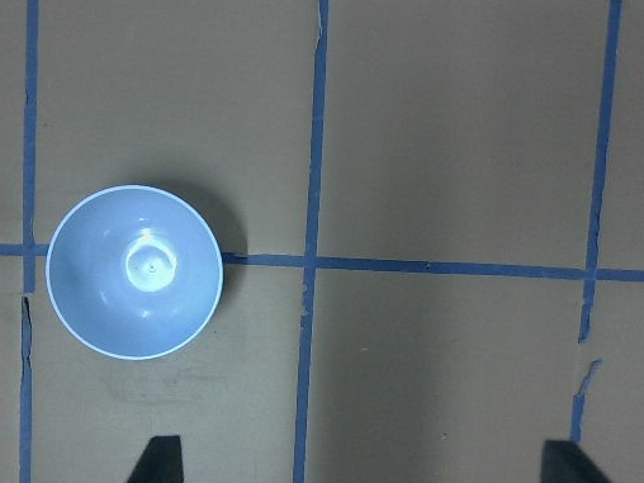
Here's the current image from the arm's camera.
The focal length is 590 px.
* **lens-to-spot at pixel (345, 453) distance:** 20.4 inches
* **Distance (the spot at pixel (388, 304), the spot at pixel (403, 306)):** 0.5 inches
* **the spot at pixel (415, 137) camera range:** 20.0 inches
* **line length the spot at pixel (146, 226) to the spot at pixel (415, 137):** 9.5 inches
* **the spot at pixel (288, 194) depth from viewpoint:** 20.0 inches
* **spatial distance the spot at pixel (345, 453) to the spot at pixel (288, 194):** 9.2 inches
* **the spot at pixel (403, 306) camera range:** 20.3 inches
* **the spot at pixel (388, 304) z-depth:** 20.3 inches
